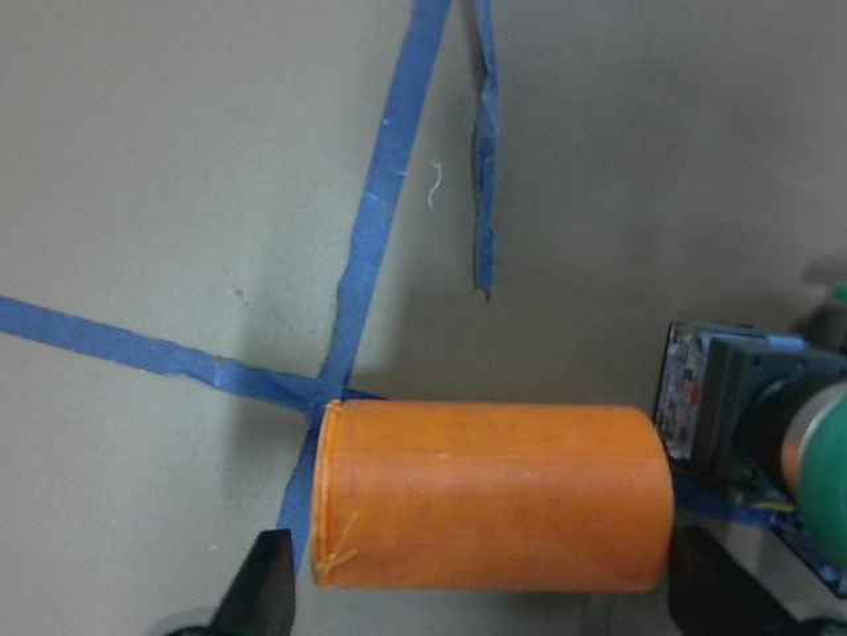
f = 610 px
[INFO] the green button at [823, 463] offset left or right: right: 5 cm
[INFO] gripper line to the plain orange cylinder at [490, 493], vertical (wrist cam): up: 2 cm
